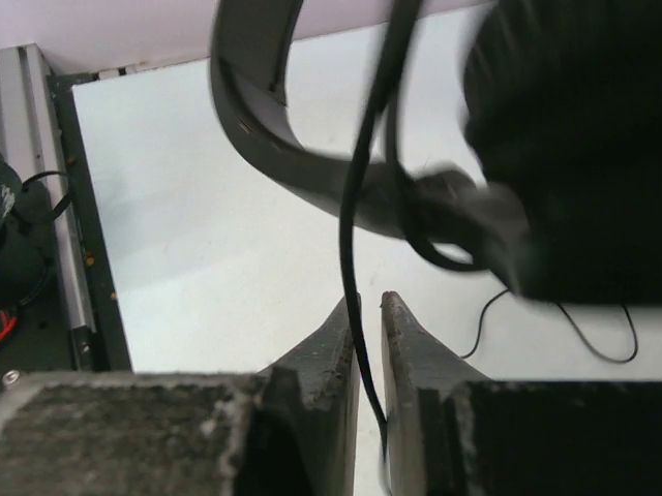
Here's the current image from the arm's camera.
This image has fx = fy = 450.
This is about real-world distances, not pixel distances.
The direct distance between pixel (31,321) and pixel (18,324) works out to 9 mm.
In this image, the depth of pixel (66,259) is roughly 401 mm.
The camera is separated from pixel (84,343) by 363 mm.
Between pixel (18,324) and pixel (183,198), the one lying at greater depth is pixel (183,198).
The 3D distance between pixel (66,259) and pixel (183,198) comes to 110 mm.
